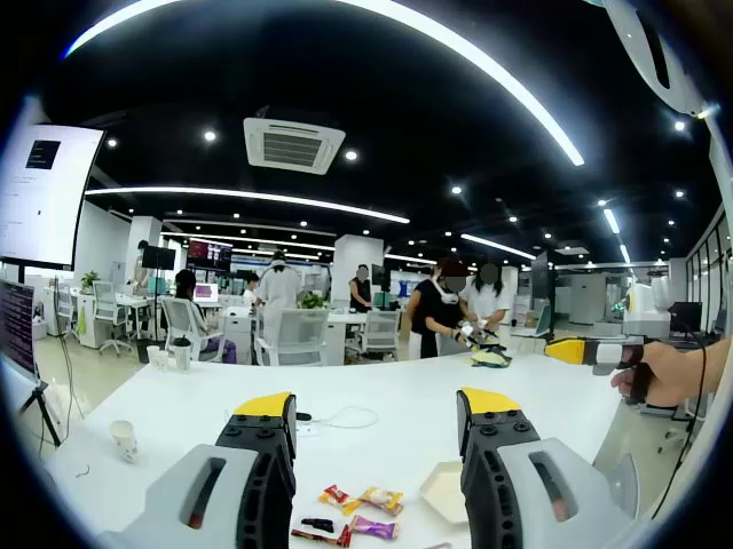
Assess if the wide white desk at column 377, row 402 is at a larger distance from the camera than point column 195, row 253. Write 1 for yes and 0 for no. 0
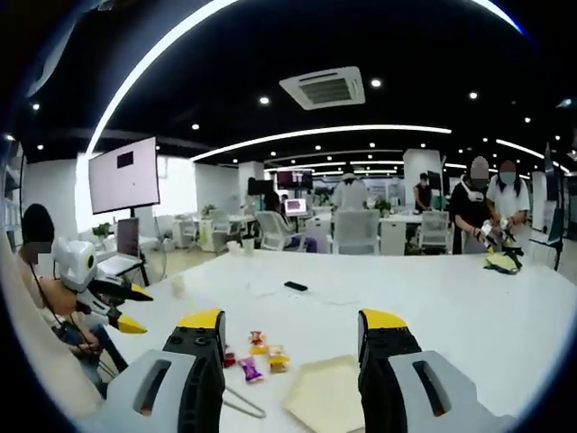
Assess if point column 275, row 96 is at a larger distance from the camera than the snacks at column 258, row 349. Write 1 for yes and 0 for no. 1
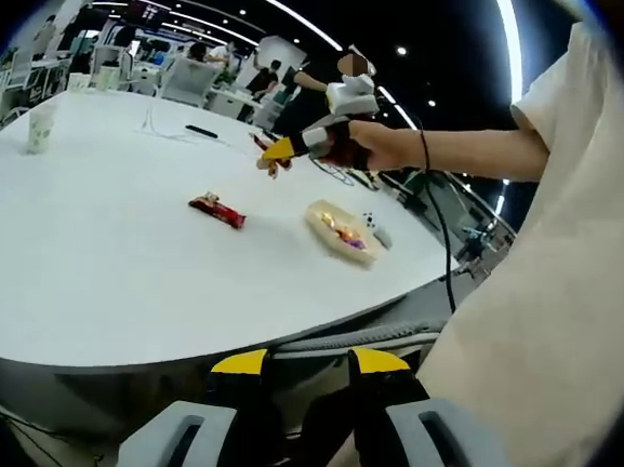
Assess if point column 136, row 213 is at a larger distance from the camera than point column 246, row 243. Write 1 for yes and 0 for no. 0
